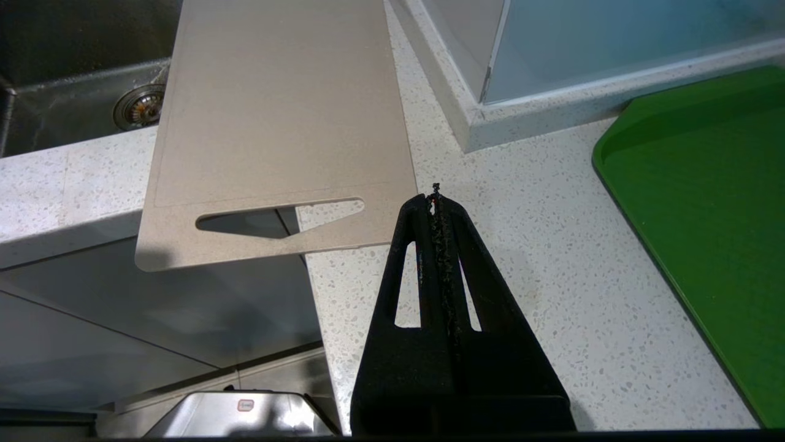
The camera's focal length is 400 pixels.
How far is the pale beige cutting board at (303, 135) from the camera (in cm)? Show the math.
Physical size ~ 24.5 cm
Edges: (157, 135), (406, 135)
Size in pixels = 406 - 157 = 249 px
Depth = focal length * physical size / size in pixels = 400 * 24.5 / 249 = 39.4 cm
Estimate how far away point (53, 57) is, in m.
0.700
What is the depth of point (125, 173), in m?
0.375
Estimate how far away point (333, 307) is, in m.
0.313
